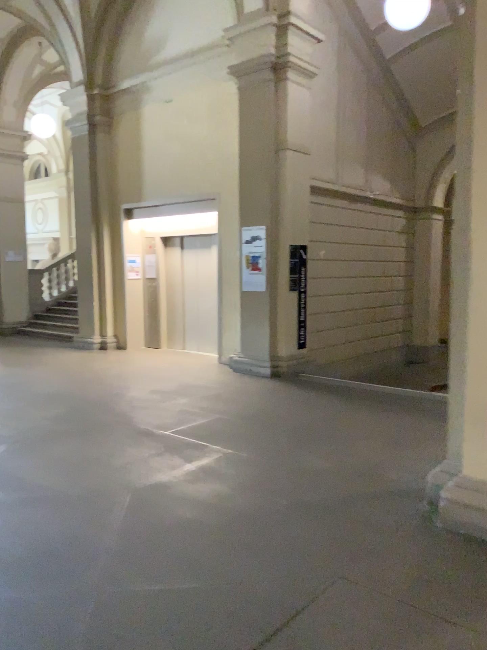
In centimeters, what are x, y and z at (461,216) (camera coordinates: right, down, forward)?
(125, -62, 311)

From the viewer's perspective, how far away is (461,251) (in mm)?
3086

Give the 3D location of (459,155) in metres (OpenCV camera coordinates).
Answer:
(1.26, -0.99, 3.17)

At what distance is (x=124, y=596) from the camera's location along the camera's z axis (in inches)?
95.3

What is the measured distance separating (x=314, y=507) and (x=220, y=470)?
878 millimetres

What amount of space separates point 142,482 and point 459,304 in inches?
92.8

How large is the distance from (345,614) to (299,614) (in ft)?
0.63

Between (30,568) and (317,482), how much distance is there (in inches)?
73.6

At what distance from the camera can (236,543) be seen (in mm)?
2879

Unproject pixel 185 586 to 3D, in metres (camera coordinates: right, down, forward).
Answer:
(-0.27, 1.22, 2.50)

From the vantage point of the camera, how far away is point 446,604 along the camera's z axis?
2.34 metres

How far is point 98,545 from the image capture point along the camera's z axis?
2855 mm

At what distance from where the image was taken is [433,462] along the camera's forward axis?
4082 mm

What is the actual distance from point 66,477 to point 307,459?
5.80 feet

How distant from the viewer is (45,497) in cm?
348

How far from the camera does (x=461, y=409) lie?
317 centimetres

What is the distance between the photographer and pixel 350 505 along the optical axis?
131 inches
